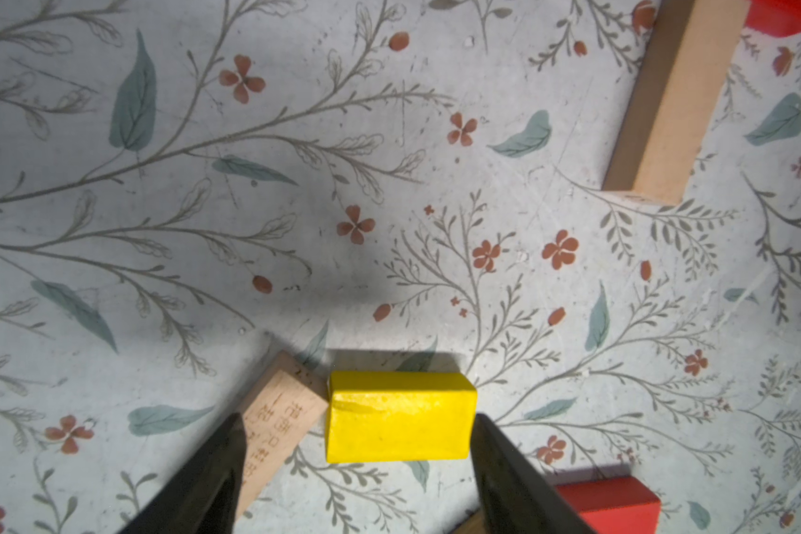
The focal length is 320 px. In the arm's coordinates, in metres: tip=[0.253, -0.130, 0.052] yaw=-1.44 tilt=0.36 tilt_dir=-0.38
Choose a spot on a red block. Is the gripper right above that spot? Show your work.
Red block: at (618, 507)
Where the gripper would land: (342, 377)
Error right in the picture ≈ 0.134 m
Error up in the picture ≈ -0.075 m
Picture right, in the arm's axes = (cos(yaw), sin(yaw)) = (cos(-1.44), sin(-1.44)) = (0.130, -0.991)
Picture up, in the arm's axes = (-sin(yaw), cos(yaw)) = (0.991, 0.130)
Move = error right × picture right + error up × picture up = 0.134 × (0.130, -0.991) + (-0.075) × (0.991, 0.130) = (-0.057, -0.143) m
Target = tip + move = (0.253, -0.130) + (-0.057, -0.143) = (0.196, -0.273) m
Length of the move = √((-0.057)² + (-0.143)²) = 0.154 m
Lined up (within 0.02 m)? 0.154 ≥ 0.02, so no
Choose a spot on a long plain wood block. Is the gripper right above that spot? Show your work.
Long plain wood block: at (700, 21)
Where the gripper would land: (342, 377)
Error right in the picture ≈ 0.134 m
Error up in the picture ≈ 0.125 m
Picture right, in the arm's axes = (cos(yaw), sin(yaw)) = (cos(-1.44), sin(-1.44)) = (0.130, -0.991)
Picture up, in the arm's axes = (-sin(yaw), cos(yaw)) = (0.991, 0.130)
Move = error right × picture right + error up × picture up = 0.134 × (0.130, -0.991) + 0.125 × (0.991, 0.130) = (0.141, -0.117) m
Target = tip + move = (0.253, -0.130) + (0.141, -0.117) = (0.394, -0.247) m
Length of the move = √(0.141² + (-0.117)²) = 0.183 m
Lined up (within 0.02 m)? 0.183 ≥ 0.02, so no
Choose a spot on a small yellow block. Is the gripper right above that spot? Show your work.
Small yellow block: at (399, 417)
Where the gripper would land: (342, 377)
Error right in the picture ≈ 0.022 m
Error up in the picture ≈ -0.015 m
Picture right, in the arm's axes = (cos(yaw), sin(yaw)) = (cos(-1.44), sin(-1.44)) = (0.130, -0.991)
Picture up, in the arm's axes = (-sin(yaw), cos(yaw)) = (0.991, 0.130)
Move = error right × picture right + error up × picture up = 0.022 × (0.130, -0.991) + (-0.015) × (0.991, 0.130) = (-0.012, -0.024) m
Target = tip + move = (0.253, -0.130) + (-0.012, -0.024) = (0.241, -0.154) m
Length of the move = √((-0.012)² + (-0.024)²) = 0.027 m
Lined up (within 0.02 m)? 0.027 ≥ 0.02, so no
